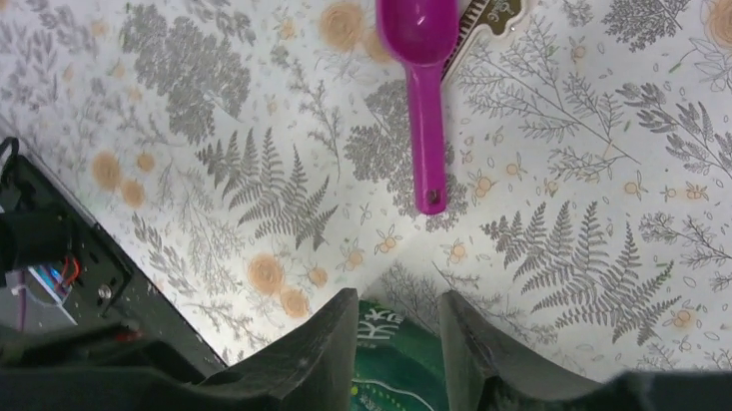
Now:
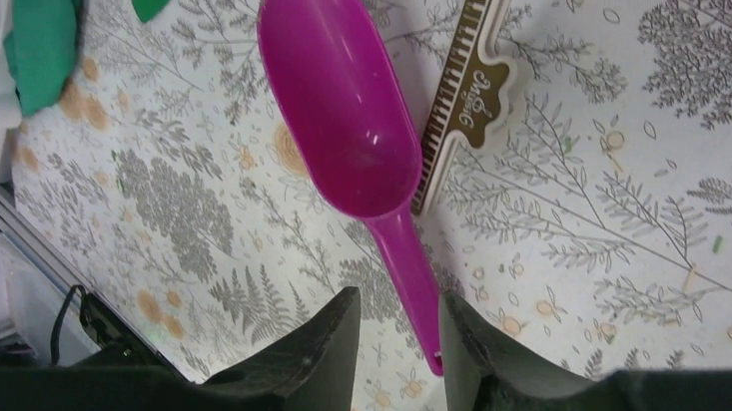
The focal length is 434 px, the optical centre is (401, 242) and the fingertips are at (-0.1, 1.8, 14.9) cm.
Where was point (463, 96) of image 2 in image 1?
[494, 1]
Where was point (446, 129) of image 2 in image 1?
[476, 22]
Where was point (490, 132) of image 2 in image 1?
[509, 25]
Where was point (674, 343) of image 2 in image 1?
[593, 196]
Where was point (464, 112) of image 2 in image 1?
[492, 11]
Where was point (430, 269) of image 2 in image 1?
[442, 122]
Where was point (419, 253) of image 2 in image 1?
[439, 109]
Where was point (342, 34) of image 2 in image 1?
out of view
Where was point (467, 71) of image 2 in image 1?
out of view
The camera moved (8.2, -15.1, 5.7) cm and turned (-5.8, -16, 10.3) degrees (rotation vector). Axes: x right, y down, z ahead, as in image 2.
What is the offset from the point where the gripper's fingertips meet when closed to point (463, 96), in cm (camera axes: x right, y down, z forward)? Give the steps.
Match in image 1: (494, 1)
Lens distortion: small
Corrected for the turn = (494, 1) rotated by (5.8, 16, -10.3) degrees = (585, -115)
Disparity in y = -115 - 96 = -211 px
Pixels from centre = -115 - 242 = -357 px
Depth = (focal length * move down - pixels from centre * move ahead) / disparity = (434 * (-15.1) - (-357) * 5.7) / (-211) = (-6553.4 - (-2034.9)) / (-211) = -4518.5 / (-211) = 21.4 cm
Right of the camera = (x - centre x) * depth / focal length = (463 - 401) * 21.4 / 434 = 3.1 cm
Down from the camera = (y - centre y) * depth / focal length = (96 - 242) * 21.4 / 434 = -7.2 cm
From the fingertips = (right, down, depth) - fingertips = (3.1, -7.2, 21.4) - (-0.1, 1.8, 14.9) = (3.2, -9.0, 6.5) cm
If I closed now, would that point be between the fingertips? no
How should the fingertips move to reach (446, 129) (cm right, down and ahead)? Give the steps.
Match in image 1: (476, 22)
Lens distortion: small
Corrected for the turn = (476, 22) rotated by (5.8, 16, -10.3) degrees = (566, -81)
Disparity in y = -81 - 129 = -210 px
Pixels from centre = -81 - 242 = -323 px
Depth = (focal length * move down - pixels from centre * move ahead) / disparity = (434 * (-15.1) - (-323) * 5.7) / (-210) = (-6553.4 - (-1841.1)) / (-210) = -4712.3 / (-210) = 22.4 cm
Right of the camera = (x - centre x) * depth / focal length = (446 - 401) * 22.4 / 434 = 2.3 cm
Down from the camera = (y - centre y) * depth / focal length = (129 - 242) * 22.4 / 434 = -5.8 cm
From the fingertips = (right, down, depth) - fingertips = (2.3, -5.8, 22.4) - (-0.1, 1.8, 14.9) = (2.4, -7.6, 7.5) cm
If I closed now, would that point be between the fingertips? no
